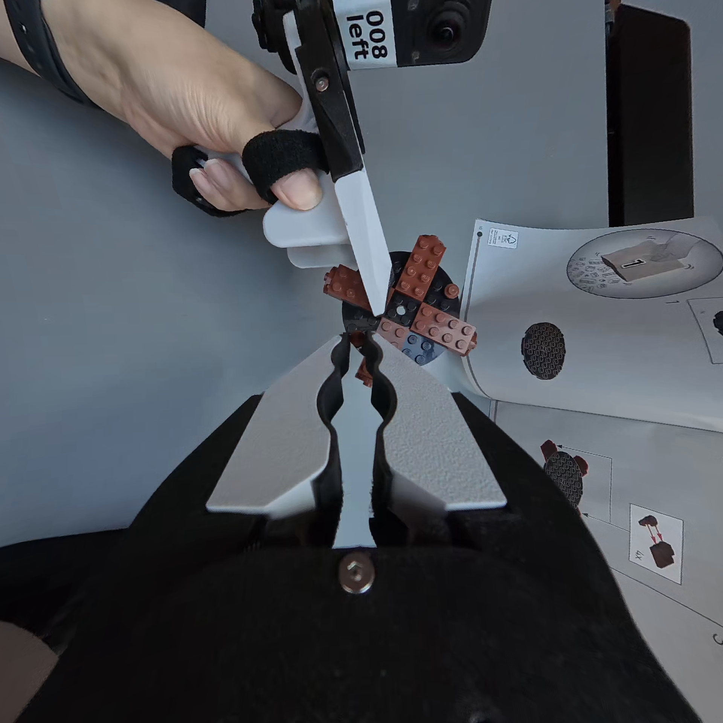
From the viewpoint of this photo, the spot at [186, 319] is 0.24 meters away.
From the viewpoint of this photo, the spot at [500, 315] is 0.25 meters away.
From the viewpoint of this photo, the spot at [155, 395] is 0.23 meters away.
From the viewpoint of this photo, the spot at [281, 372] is 0.25 meters away.
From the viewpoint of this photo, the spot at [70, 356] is 0.22 meters away.
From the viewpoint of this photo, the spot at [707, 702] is 0.16 meters away.
